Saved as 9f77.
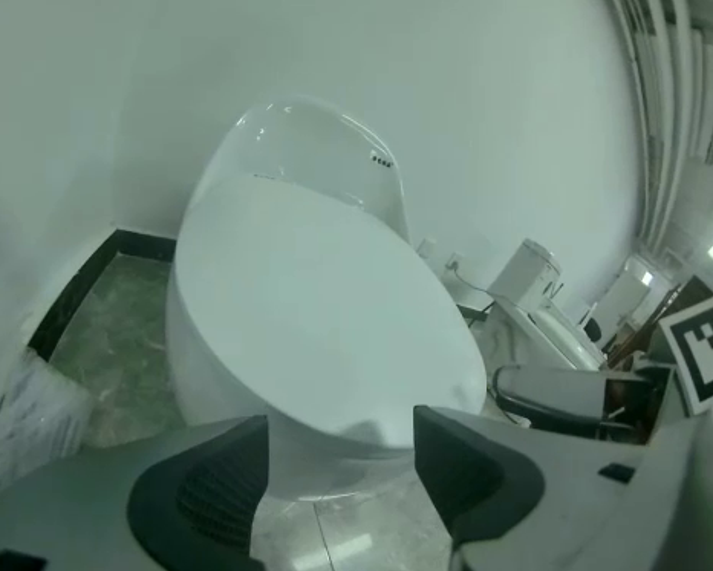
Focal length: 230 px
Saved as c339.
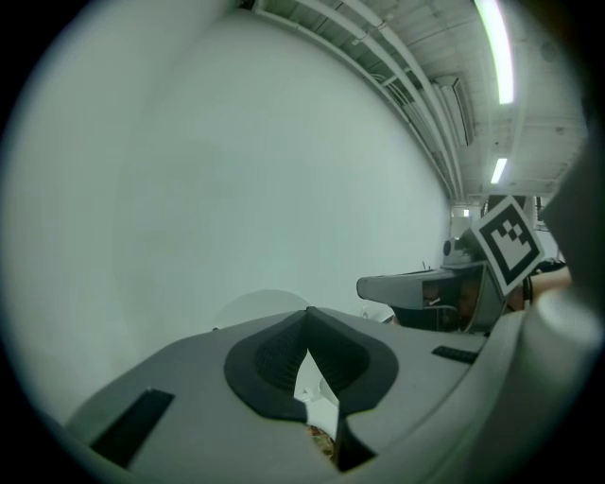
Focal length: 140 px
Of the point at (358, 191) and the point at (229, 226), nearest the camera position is the point at (229, 226).
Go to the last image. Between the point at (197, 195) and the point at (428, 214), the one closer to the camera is the point at (197, 195).
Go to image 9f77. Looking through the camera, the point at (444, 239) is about 106.4 cm away.
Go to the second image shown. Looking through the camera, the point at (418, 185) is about 144.7 cm away.
